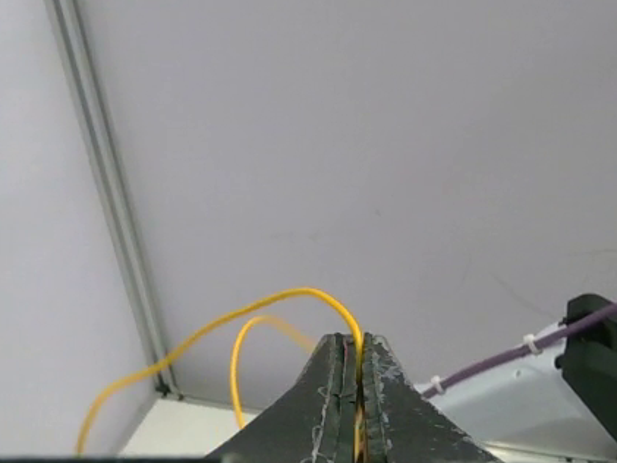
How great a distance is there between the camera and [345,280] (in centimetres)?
84.4

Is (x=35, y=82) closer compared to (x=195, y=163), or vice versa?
(x=35, y=82)

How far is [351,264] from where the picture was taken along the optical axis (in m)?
0.828

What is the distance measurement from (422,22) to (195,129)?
30.4 cm

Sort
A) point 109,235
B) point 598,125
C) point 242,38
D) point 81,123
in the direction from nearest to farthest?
1. point 598,125
2. point 242,38
3. point 81,123
4. point 109,235

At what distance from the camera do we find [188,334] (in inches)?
38.75

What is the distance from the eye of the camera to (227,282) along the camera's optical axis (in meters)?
0.906

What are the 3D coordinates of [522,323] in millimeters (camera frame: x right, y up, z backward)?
(280, -120, -797)

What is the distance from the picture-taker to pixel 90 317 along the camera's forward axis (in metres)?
0.865

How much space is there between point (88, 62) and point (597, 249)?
0.639 metres

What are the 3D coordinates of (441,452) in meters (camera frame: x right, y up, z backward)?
(0.017, -0.027, -0.075)

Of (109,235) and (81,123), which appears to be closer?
(81,123)

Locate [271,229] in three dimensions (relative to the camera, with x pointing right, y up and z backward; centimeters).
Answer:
(-4.6, 0.2, -83.5)

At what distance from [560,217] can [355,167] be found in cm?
24.6

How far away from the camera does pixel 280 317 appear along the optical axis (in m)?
0.915

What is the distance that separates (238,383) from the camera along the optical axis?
1011 millimetres

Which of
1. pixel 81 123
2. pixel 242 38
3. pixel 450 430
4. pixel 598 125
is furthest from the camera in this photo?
pixel 81 123

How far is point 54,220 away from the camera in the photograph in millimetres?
783

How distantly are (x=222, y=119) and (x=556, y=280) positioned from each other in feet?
1.477

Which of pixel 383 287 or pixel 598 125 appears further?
pixel 383 287

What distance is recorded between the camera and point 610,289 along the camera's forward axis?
0.735 meters

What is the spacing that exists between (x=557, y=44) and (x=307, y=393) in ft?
2.003

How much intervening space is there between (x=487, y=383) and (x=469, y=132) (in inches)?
13.03
